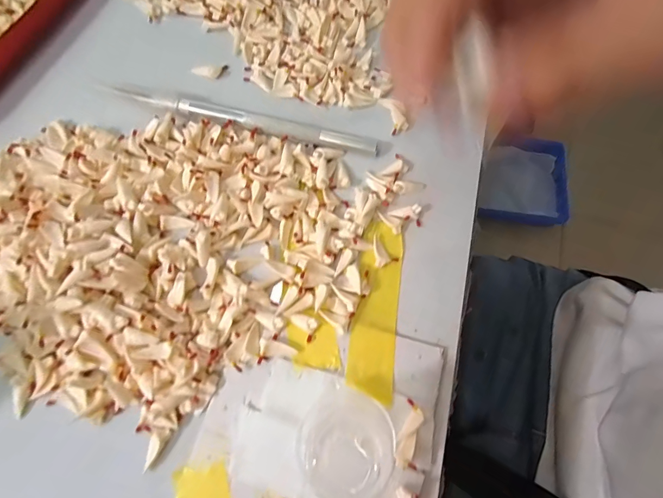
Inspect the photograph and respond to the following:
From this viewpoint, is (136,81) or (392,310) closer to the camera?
(392,310)

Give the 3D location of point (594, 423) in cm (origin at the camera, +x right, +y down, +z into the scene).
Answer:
(18.2, 12.1, 25.3)

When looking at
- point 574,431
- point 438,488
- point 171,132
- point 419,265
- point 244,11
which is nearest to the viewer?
point 438,488

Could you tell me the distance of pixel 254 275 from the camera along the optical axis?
0.600ft

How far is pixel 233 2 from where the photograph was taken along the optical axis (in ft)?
0.74

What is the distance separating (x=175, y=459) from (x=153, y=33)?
0.724ft

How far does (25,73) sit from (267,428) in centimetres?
23.5

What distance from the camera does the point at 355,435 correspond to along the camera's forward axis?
4.79 inches

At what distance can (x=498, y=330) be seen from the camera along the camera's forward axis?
1.103 feet

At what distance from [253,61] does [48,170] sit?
114 mm

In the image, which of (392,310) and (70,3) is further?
(70,3)

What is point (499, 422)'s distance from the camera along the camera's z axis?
30.2 cm

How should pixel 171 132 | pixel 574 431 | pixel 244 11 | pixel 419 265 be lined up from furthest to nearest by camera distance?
pixel 574 431 → pixel 244 11 → pixel 171 132 → pixel 419 265

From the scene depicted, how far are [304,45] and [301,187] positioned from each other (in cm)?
8.7

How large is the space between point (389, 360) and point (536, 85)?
4.63 inches

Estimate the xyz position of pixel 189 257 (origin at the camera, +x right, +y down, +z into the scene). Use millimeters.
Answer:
(-63, 4, 181)

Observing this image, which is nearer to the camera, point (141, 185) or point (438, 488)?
point (438, 488)

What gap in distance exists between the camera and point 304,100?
0.21 metres

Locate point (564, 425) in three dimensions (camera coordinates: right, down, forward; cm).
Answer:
(17.0, 12.9, 26.9)

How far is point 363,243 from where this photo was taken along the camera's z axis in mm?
184

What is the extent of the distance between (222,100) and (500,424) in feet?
1.00

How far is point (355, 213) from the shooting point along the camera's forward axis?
0.19 meters

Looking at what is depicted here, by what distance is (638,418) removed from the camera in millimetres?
208
